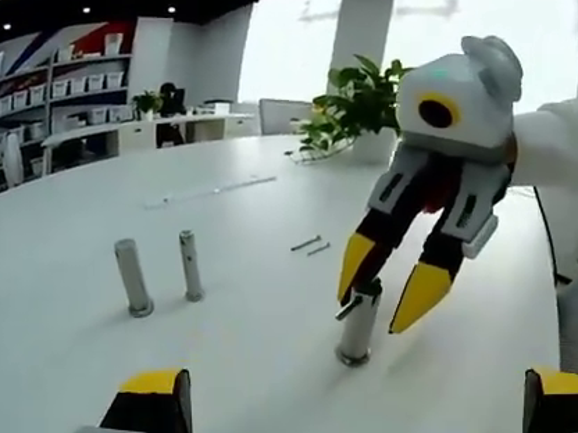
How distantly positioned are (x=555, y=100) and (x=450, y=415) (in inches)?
102.82

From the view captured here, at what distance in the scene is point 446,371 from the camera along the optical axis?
0.175 meters

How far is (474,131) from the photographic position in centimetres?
14.5

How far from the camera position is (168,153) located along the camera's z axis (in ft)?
3.028

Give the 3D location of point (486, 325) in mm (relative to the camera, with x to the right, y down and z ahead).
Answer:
(186, 103, 219)

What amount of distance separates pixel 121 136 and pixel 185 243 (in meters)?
2.845

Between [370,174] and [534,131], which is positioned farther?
[370,174]

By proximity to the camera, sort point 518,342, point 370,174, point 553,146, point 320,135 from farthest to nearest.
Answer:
point 320,135, point 370,174, point 518,342, point 553,146

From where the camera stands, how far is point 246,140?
1.188 m

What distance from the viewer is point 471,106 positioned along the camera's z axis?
13.5 centimetres

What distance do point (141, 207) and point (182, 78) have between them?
18.591ft

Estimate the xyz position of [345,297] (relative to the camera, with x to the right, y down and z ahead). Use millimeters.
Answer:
(37, 55, 191)

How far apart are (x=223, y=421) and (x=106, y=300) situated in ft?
0.568

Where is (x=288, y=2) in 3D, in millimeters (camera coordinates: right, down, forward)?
(-196, -2981, 3296)

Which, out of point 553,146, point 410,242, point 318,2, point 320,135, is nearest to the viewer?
point 553,146

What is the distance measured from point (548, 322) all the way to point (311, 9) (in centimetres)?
396.3

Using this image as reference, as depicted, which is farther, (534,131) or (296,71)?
(296,71)

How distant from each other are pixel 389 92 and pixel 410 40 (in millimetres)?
2070

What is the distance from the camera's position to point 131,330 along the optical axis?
20.9cm

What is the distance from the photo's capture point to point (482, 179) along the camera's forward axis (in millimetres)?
161

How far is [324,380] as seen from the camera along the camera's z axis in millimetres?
176

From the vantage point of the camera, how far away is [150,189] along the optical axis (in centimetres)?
55.3
